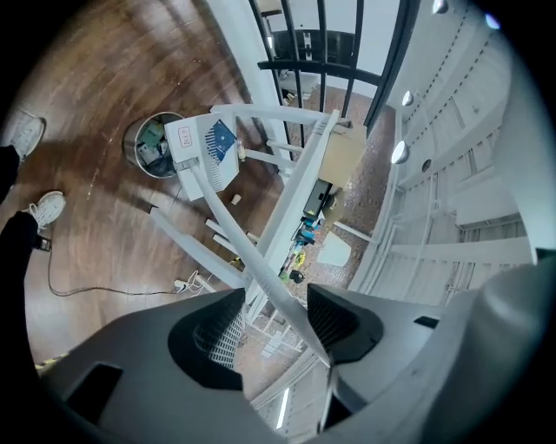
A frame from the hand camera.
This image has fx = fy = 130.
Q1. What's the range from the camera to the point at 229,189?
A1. 130.5cm

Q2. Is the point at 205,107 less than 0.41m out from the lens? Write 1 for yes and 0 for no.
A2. 0

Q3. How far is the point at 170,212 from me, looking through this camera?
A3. 84.7cm

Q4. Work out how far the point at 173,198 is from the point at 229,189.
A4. 58.2cm

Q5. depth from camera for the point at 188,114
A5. 60.2cm

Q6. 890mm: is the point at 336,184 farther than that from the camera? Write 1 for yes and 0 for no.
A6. 0

